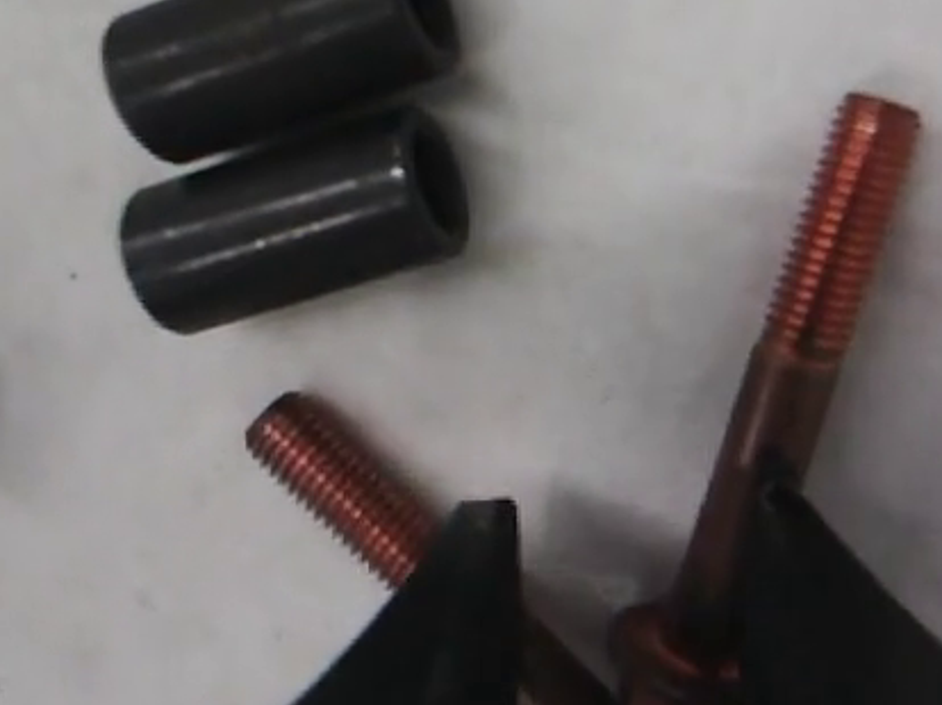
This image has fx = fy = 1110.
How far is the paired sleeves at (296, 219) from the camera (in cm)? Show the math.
True size ≈ 3.7 cm
Endpoints: (125, 270), (461, 171)
Size in the image = √((461 - 125)² + (270 - 171)²) = 350 px
Depth = focal length · true size / size in the image = 1110 · 3.7 / 350 = 11.7 cm
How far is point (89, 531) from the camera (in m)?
0.152
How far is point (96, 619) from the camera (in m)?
0.153
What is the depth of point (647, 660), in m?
0.121
